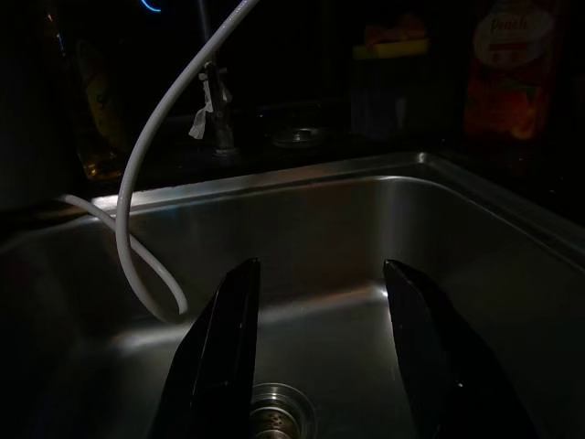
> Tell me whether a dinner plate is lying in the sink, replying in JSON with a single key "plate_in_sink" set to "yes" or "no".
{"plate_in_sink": "no"}
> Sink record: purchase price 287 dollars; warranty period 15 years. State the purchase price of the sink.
287 dollars
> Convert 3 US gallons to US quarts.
3 US gallons is equal to 12 US quarts.
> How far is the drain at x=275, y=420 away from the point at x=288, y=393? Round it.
The Euclidean distance from the drain at x=275, y=420 to the point at x=288, y=393 measures 3 centimetres.
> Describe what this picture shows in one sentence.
A dimly lit metal sink with a drain at the bottom, a pale hose hanging into it, bottles along the back, and two dark gripper fingers reaching in from the bottom edge.
